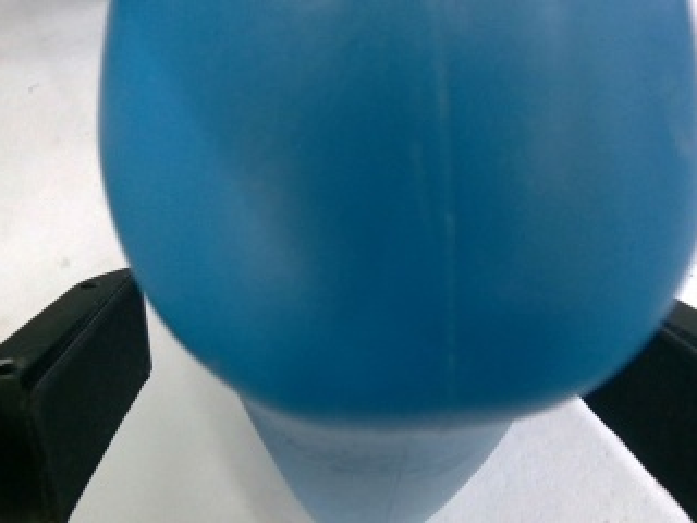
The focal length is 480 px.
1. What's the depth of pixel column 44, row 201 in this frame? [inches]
9.4 inches.
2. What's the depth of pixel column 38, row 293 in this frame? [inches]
8.3 inches.
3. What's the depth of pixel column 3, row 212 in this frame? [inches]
9.3 inches.
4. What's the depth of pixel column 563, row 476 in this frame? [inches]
6.8 inches.
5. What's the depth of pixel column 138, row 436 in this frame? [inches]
7.0 inches.
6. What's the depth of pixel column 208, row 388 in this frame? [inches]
7.4 inches.
